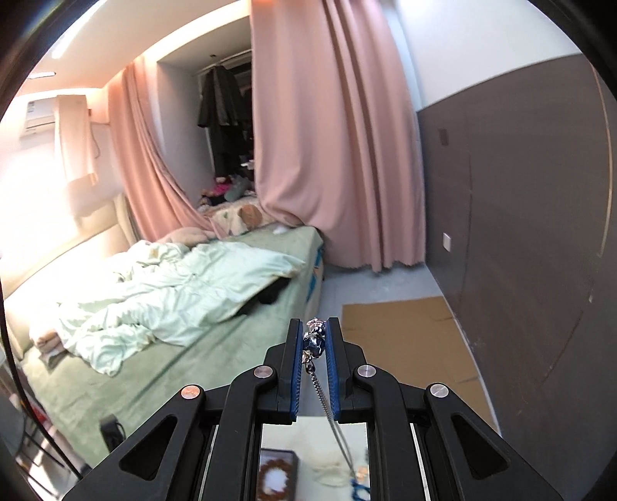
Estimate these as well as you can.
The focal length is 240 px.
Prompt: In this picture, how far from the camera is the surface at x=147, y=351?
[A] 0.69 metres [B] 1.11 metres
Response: [A] 0.69 metres

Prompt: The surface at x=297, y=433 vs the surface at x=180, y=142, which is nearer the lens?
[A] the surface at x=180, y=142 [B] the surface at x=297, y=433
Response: [B] the surface at x=297, y=433

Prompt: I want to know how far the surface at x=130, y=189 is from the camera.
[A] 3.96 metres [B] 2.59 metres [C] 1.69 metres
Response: [C] 1.69 metres

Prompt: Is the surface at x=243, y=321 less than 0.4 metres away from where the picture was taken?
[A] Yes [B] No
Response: [B] No

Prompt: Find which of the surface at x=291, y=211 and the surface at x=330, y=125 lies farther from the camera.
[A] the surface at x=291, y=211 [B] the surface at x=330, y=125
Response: [A] the surface at x=291, y=211

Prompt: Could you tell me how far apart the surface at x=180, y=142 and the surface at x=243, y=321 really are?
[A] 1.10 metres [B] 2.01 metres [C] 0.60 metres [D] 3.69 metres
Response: [B] 2.01 metres

